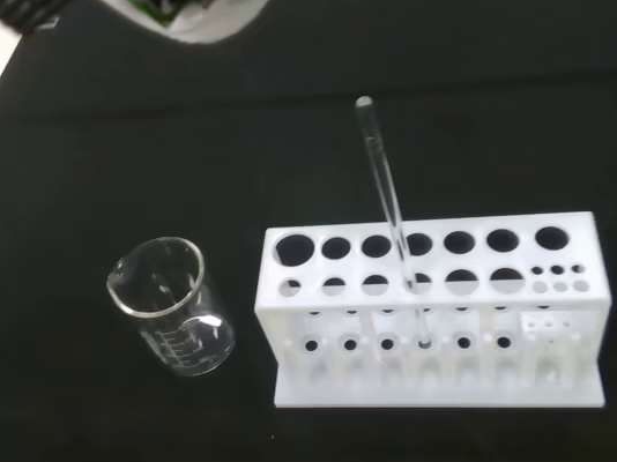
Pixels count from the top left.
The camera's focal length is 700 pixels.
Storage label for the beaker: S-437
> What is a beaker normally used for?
Holding and mixing liquids
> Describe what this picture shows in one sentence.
A clear glass beaker sits on a dark surface to the left of a white rack with round holes, which has a thin clear rod standing in it.
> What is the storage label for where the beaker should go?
S-437
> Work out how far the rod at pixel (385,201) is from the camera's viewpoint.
40.9 cm
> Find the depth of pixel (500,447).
47.9 cm
